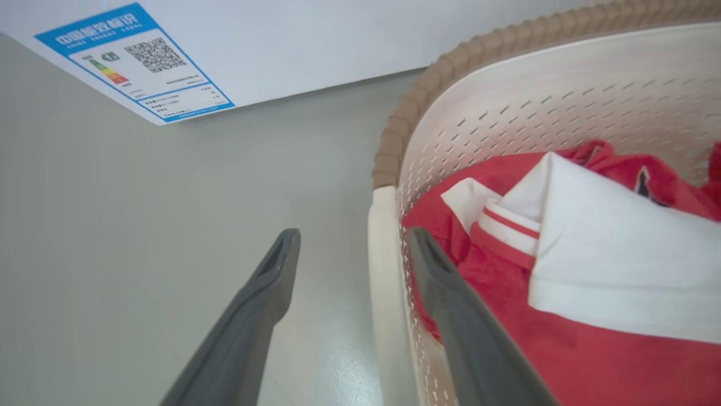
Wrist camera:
### camera to pixel (366, 113) distance pls
about 275 millimetres

### Relative to the camera, is pixel (438, 204) nearer than pixel (309, 382)? (yes/no)
yes

### Depth of pixel (364, 22) from the viewer?
about 187 millimetres

### Quick one: depth of pixel (305, 130)?
about 281 millimetres

### how about pixel (335, 97), is it farther than 160 millimetres from the camera
(yes/no)
yes

### Tell me how far into the scene pixel (80, 272) sits, measured from the camera.
about 277 millimetres

### What's the as-the-crow-flies distance from pixel (364, 22) to pixel (366, 113)?
about 94 millimetres

